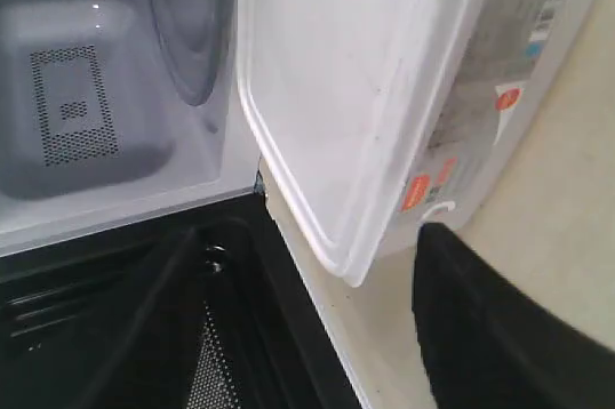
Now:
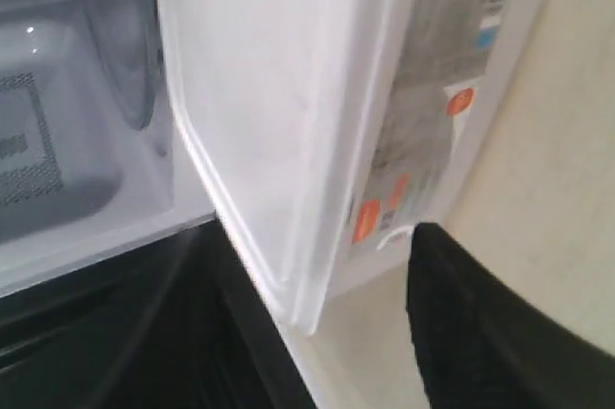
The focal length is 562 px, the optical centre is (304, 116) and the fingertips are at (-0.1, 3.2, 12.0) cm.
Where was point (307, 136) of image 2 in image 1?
[374, 117]
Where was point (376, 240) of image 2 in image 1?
[422, 210]
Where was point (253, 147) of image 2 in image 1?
[318, 125]
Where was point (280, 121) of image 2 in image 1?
[349, 104]
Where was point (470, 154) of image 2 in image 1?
[512, 143]
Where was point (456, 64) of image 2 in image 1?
[507, 68]
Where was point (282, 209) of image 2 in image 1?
[341, 178]
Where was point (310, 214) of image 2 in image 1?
[370, 184]
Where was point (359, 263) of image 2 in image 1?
[404, 229]
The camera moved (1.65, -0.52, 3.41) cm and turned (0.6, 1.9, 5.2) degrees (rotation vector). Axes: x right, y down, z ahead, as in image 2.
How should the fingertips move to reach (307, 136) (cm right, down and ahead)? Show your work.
Match in image 1: (374, 117)
Lens distortion: small
With the camera's turn undone = (374, 117) rotated by (-0.6, -1.9, -5.2) degrees = (355, 117)
Shift in x = 355 - 307 = 48 px
Pixels from centre = 355 - 304 = 51 px
Depth = (focal length × move right - pixels from centre × move ahead) / shift = (562 × 1.65 - 51 × 3.41) / 48 = (927.3 - 173.91) / 48 = 753.39 / 48 = 15.7 cm
Right of the camera = (x - centre x) × depth / focal length = (307 - 304) × 15.7 / 562 = 0.1 cm
Down from the camera = (y - centre y) × depth / focal length = (136 - 116) × 15.7 / 562 = 0.6 cm
From the fingertips = (right, down, depth) - fingertips = (0.1, 0.6, 15.7) - (-0.1, 3.2, 12.0) = (0.2, -2.6, 3.7) cm
Between the fingers? no
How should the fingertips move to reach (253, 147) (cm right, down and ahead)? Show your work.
Match in image 1: (318, 125)
Lens distortion: small
With the camera's turn undone = (318, 125) rotated by (-0.6, -1.9, -5.2) degrees = (300, 130)
Shift in x = 300 - 253 = 47 px
Pixels from centre = 300 - 304 = -4 px
Depth = (focal length × move right - pixels from centre × move ahead) / shift = (562 × 1.65 - (-4) × 3.41) / 47 = (927.3 - (-13.64)) / 47 = 940.94 / 47 = 20.0 cm
Right of the camera = (x - centre x) × depth / focal length = (253 - 304) × 20.0 / 562 = -1.8 cm
Down from the camera = (y - centre y) × depth / focal length = (147 - 116) × 20.0 / 562 = 1.1 cm
From the fingertips = (right, down, depth) - fingertips = (-1.8, 1.1, 20.0) - (-0.1, 3.2, 12.0) = (-1.7, -2.1, 8.0) cm
Between the fingers? no
